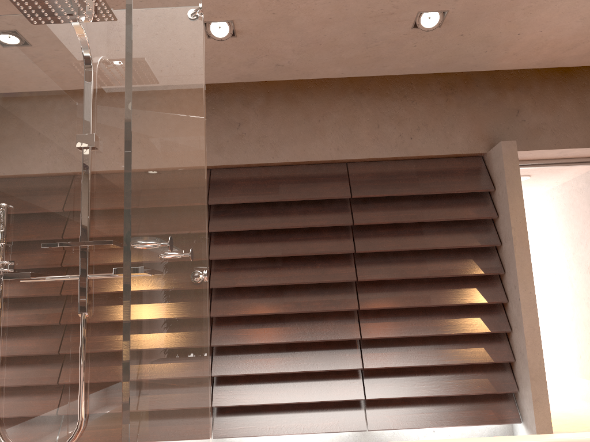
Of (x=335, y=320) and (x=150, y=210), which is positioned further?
(x=335, y=320)

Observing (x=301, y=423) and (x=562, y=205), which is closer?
(x=301, y=423)

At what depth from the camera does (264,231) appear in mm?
3550

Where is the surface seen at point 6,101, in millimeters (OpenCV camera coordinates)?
(-1127, -467, 1997)

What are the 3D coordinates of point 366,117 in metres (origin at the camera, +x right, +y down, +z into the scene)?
(0.51, -0.74, 3.66)

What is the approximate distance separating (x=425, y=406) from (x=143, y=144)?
2.83 m

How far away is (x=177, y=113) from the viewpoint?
1.49 meters

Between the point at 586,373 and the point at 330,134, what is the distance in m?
2.49

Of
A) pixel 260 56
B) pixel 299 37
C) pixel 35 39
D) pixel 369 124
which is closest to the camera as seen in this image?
pixel 35 39

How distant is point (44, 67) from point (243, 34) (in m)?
1.18

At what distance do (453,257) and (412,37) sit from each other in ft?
4.80

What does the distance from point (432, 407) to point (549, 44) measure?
7.85 ft

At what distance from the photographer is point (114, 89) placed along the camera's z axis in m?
2.00

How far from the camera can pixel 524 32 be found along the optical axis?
2.98 meters

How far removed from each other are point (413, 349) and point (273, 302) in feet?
3.20

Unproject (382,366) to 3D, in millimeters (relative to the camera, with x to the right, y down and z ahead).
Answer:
(562, 937, 3292)

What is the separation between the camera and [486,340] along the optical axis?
3.39m

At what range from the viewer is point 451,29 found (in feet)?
9.52

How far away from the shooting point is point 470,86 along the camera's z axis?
370 cm

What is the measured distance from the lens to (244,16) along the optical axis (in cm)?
268

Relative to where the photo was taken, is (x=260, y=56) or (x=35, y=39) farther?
(x=260, y=56)

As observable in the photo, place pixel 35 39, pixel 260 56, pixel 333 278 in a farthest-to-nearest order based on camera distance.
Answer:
pixel 333 278, pixel 260 56, pixel 35 39

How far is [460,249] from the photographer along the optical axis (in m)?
3.52
